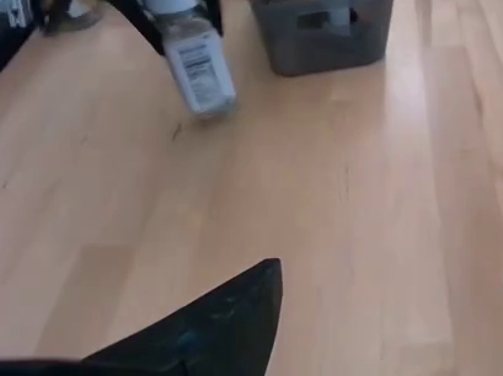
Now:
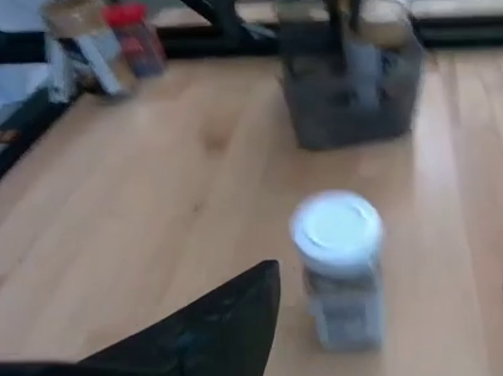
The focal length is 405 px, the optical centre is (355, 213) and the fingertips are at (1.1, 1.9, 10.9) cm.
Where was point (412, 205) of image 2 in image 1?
[383, 132]
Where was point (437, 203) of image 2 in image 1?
[406, 128]
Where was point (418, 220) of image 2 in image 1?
[388, 145]
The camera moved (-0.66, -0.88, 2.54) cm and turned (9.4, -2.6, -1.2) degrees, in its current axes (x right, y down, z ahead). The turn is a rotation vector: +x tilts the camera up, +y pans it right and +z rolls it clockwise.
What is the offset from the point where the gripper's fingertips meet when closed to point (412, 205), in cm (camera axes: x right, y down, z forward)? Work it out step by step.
Match in image 1: (383, 132)
Lens distortion: small, but the shift is too small to rely on once the turn is undone
Estimated depth ≈ 35.5 cm
Right of the camera = (x - centre x) × depth / focal length = (412 - 355) × 35.5 / 405 = 5.0 cm
Down from the camera = (y - centre y) × depth / focal length = (205 - 213) × 35.5 / 405 = -0.7 cm
From the fingertips = (right, down, depth) - fingertips = (5.0, -0.7, 35.5) - (1.1, 1.9, 10.9) = (3.9, -2.6, 24.6) cm
Would closing now pinch that exact spot? no
